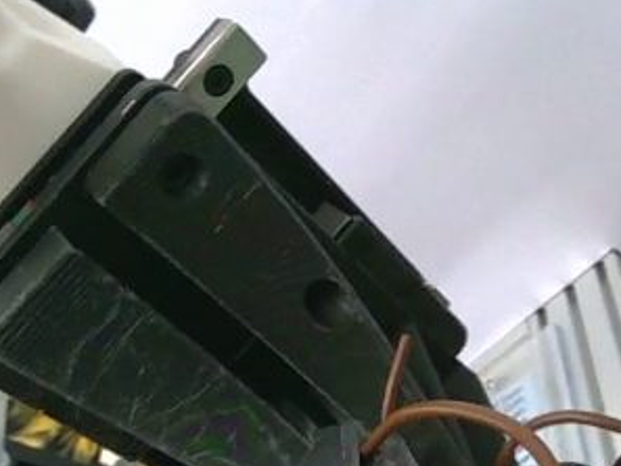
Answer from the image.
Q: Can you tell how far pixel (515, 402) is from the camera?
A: Around 25.4 in
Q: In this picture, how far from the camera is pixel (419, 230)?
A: Around 26.2 in
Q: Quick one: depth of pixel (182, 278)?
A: Around 6.1 in
